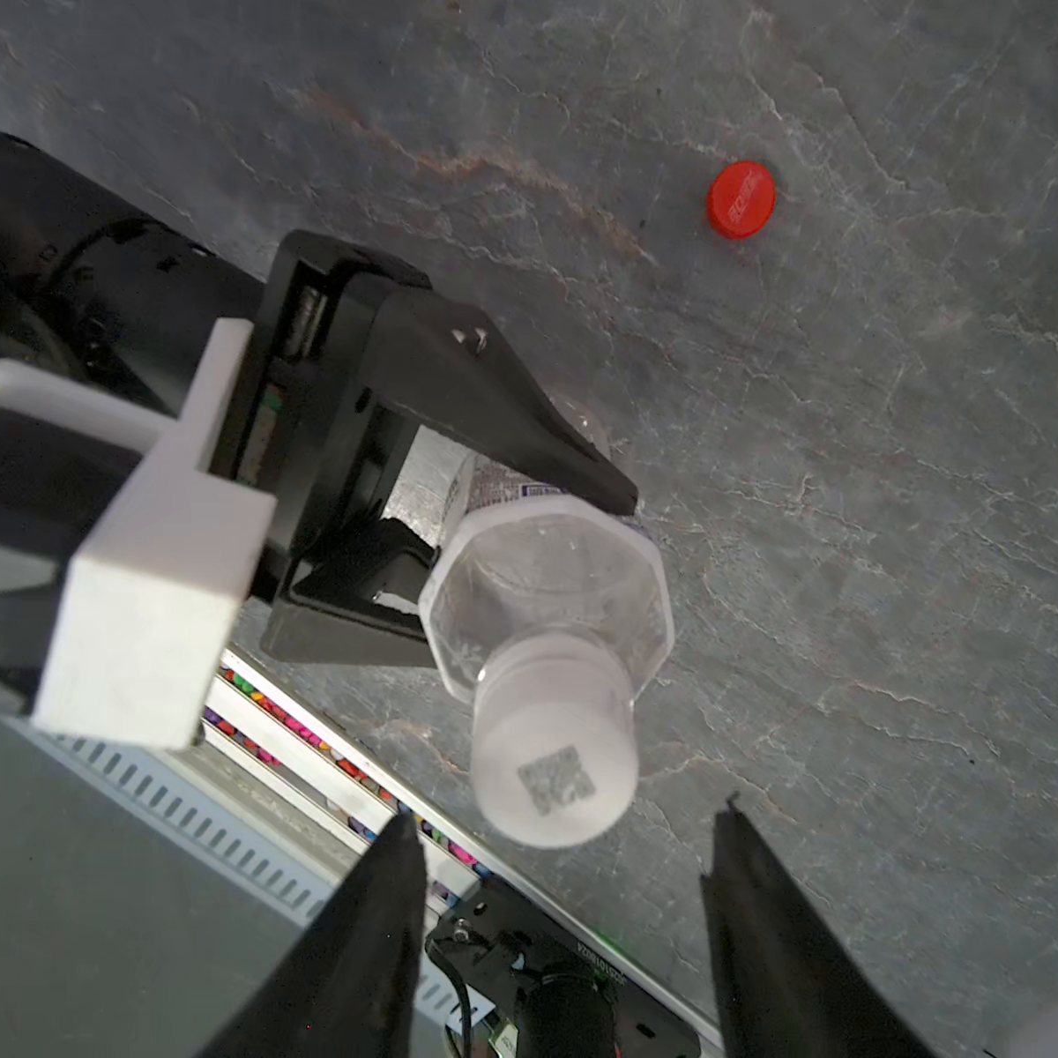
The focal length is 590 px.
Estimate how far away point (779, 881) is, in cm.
8.1
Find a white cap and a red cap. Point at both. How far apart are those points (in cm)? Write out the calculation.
White cap: pixel (555, 762), depth ≈ 10.2 cm
Red cap: pixel (743, 192), depth ≈ 26.5 cm
Gap in the image plane ≈ 19.2 cm
Depth gap = 26.5 - 10.2 = 16.3 cm
Straight-line distance = sqrt(gap in the image plane^2 + depth gap^2) = sqrt(19.2^2 + 16.3^2) = 25.2 cm
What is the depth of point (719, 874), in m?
0.087
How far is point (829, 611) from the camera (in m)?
0.327
